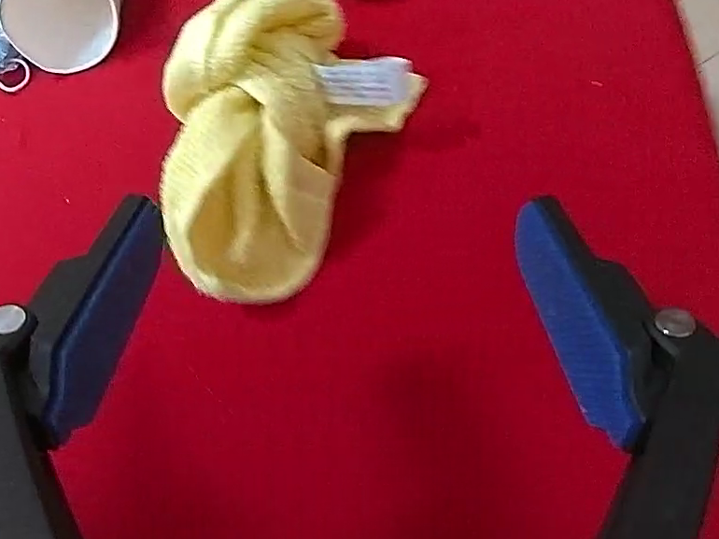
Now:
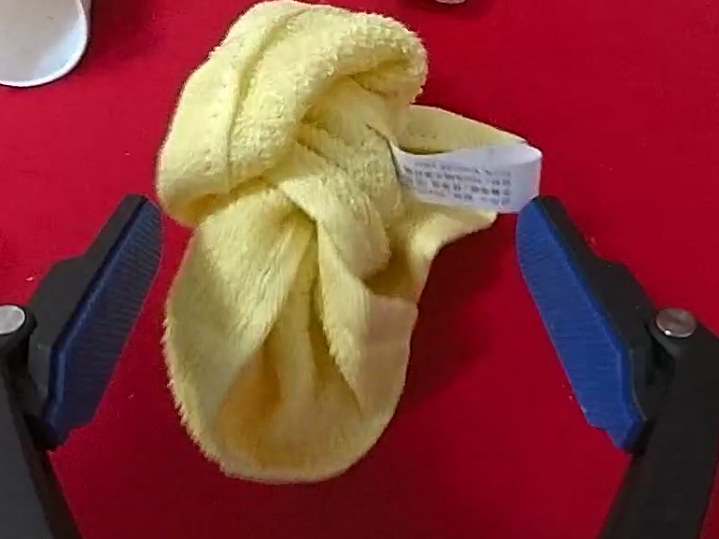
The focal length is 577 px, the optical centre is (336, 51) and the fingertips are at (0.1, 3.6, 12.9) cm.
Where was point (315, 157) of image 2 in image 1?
[262, 68]
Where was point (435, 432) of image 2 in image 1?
[354, 281]
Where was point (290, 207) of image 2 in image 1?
[245, 97]
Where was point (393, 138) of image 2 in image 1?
[315, 59]
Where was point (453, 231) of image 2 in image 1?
[360, 126]
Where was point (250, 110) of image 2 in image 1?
[221, 39]
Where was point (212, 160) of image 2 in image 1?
[196, 68]
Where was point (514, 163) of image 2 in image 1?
[391, 68]
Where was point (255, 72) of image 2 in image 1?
[226, 19]
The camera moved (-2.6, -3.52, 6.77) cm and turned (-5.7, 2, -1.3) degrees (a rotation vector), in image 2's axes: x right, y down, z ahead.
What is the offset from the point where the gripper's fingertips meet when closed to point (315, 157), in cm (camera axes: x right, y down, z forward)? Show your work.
Same point in image 1: (262, 68)
Lens distortion: small
With the camera's turn undone = (262, 68) rotated by (5.7, -2, 1.3) degrees = (242, 9)
Disparity in y = 9 - 157 = -148 px
Pixels from centre = 9 - 51 = -42 px
Depth = (focal length * move down - pixels from centre * move ahead) / disparity = (577 * (-3.52) - (-42) * 6.77) / (-148) = (-2031.04 - (-284.34)) / (-148) = -1746.7 / (-148) = 11.8 cm
Right of the camera = (x - centre x) * depth / focal length = (315 - 336) * 11.8 / 577 = -0.4 cm
Down from the camera = (y - centre y) * depth / focal length = (157 - 51) * 11.8 / 577 = 2.2 cm
From the fingertips = (right, down, depth) - fingertips = (-0.4, 2.2, 11.8) - (0.1, 3.6, 12.9) = (-0.5, -1.4, -1.1) cm
Would the fingertips close on that exact spot? maybe
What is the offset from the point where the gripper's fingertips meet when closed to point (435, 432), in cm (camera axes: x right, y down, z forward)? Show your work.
Same point in image 1: (354, 281)
Lens distortion: too large to triangulate
Depth by eye ~ 11.1 cm
Right of the camera ~ 2.3 cm
Down from the camera ~ 8.8 cm
From the fingertips = (right, down, depth) - fingertips = (2.3, 8.8, 11.1) - (0.1, 3.6, 12.9) = (2.2, 5.2, -1.8) cm
Would the fingertips close on that exact spot? no
